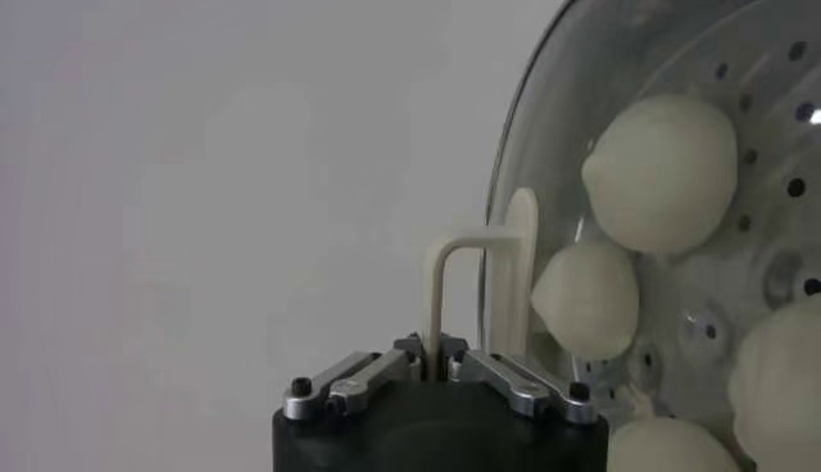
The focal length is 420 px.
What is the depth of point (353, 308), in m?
0.471
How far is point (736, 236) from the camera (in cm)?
18.4
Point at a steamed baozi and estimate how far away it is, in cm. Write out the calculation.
Pixel: (662, 167)
Opposite edges: (624, 247), (699, 98)
Size in the image = √((699 - 624)² + (247 - 98)²) = 167 px
Actual size ≈ 7.4 cm
Distance = focal length × actual size / size in the image = 420 × 7.4 / 167 = 18.6 cm
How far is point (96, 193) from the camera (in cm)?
42.3
